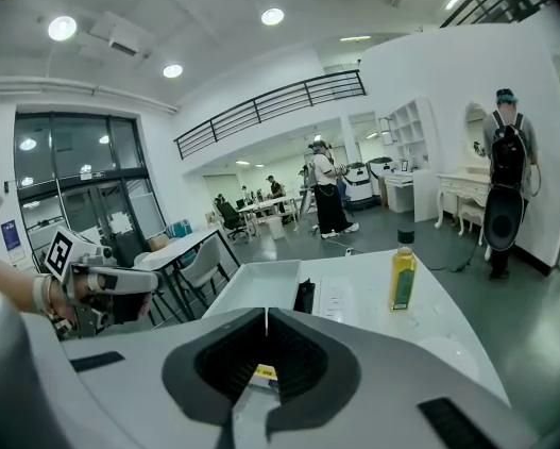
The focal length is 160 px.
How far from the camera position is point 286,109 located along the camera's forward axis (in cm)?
392.9

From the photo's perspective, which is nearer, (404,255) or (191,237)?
(404,255)

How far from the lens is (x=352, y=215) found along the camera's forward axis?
332.6 centimetres

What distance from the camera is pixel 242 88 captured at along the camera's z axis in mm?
3921

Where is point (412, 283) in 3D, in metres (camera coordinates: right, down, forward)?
(0.291, 0.126, 0.287)

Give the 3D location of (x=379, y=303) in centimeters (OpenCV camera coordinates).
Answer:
(26.1, 20.2, 35.8)

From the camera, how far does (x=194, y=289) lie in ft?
4.081

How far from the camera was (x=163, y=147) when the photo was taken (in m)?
4.225

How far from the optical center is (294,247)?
2.654 metres

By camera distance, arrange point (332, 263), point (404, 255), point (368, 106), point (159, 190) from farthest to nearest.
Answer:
point (159, 190) > point (368, 106) > point (332, 263) > point (404, 255)

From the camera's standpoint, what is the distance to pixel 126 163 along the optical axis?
3.287m

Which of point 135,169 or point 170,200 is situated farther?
point 170,200

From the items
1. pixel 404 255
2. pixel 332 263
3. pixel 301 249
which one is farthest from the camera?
pixel 301 249

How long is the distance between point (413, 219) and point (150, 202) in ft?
20.650

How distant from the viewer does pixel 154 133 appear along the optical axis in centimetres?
390.9

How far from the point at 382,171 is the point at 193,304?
4258 mm

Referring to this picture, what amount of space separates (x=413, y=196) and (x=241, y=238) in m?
3.831

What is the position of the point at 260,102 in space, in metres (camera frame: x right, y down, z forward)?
(-0.495, -3.476, 3.942)

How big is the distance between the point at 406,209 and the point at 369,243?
4.700 feet

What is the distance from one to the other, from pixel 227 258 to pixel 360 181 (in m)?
3.232

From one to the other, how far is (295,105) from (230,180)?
5.185m

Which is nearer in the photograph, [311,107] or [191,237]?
[191,237]

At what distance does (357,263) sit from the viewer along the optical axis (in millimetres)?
549
